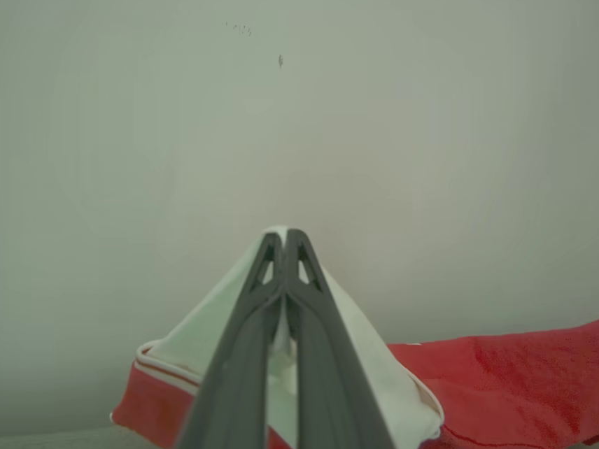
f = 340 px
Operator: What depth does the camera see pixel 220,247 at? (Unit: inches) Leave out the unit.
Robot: 12.5
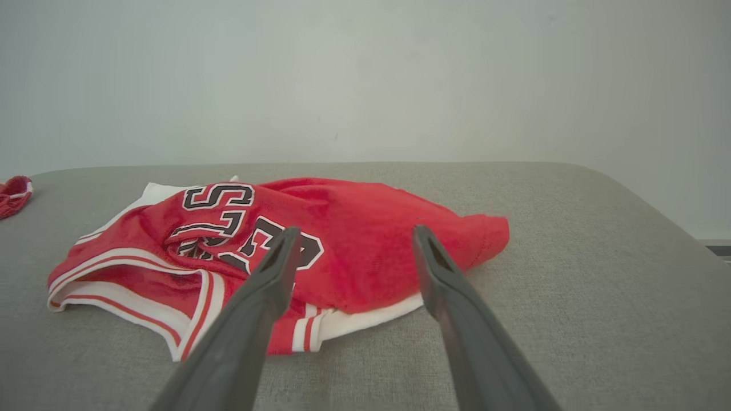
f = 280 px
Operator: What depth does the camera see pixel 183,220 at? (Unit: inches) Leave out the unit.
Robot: 9.9
